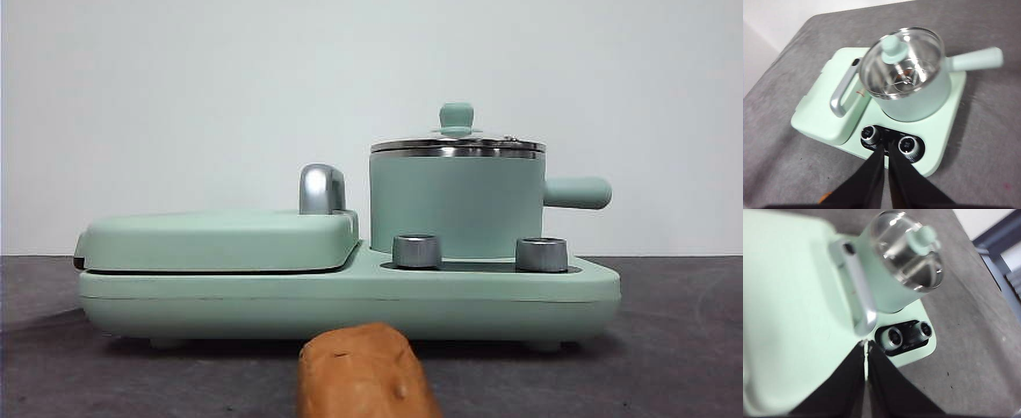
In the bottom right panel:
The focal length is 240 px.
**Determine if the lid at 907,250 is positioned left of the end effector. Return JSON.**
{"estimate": false}

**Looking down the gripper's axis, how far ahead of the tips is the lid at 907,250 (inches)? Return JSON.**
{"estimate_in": 10.9}

